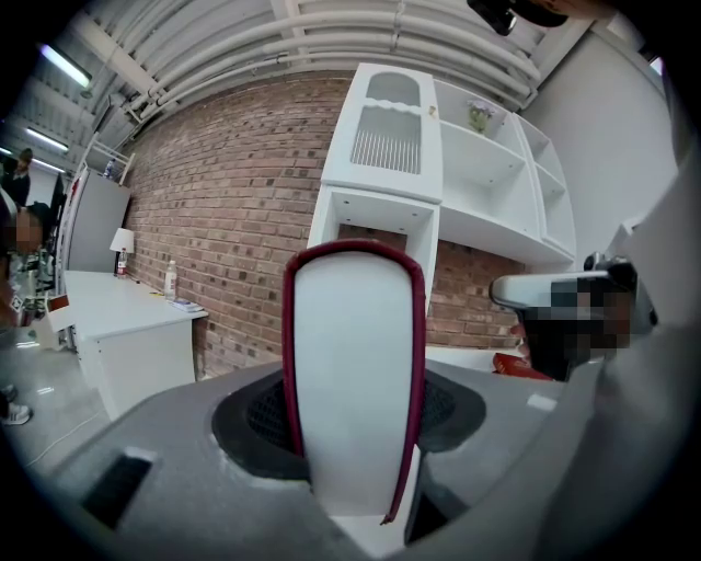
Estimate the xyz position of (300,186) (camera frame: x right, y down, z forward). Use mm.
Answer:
(-234, -420, 694)

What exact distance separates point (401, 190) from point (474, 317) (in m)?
0.667

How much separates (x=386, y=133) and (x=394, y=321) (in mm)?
519

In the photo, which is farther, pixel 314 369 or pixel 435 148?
pixel 435 148

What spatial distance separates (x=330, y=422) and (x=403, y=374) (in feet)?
0.142

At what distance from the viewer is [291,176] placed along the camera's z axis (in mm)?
697

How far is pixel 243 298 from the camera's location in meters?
0.693

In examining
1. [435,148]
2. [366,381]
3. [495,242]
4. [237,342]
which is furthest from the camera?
[237,342]

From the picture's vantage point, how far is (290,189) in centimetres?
69.5

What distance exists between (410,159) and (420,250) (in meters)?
0.244

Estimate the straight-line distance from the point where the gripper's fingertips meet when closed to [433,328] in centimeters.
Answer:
66.5

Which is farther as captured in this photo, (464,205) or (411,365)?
(464,205)

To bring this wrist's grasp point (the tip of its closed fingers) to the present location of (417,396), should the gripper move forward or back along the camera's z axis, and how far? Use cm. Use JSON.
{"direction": "back", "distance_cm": 4.4}

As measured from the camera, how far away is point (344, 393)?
2.57 inches

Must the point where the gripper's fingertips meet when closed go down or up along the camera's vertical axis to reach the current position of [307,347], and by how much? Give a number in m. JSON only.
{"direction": "up", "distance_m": 0.022}

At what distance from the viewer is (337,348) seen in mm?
68

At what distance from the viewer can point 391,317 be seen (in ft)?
0.229

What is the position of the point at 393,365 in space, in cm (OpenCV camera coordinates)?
(1.9, 3.9, 6.6)

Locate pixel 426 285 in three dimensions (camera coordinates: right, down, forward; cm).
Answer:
(17.2, 1.9, 35.7)

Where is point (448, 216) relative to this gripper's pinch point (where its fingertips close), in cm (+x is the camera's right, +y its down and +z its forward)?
(26.4, -22.4, 29.8)

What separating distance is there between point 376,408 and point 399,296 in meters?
0.054

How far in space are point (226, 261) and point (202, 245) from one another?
213 millimetres

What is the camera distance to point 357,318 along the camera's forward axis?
0.070m

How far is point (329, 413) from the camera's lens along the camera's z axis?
0.213 feet

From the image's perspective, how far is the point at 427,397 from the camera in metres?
0.068

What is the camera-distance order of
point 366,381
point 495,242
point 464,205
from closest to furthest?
1. point 366,381
2. point 495,242
3. point 464,205

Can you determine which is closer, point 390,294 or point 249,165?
point 390,294
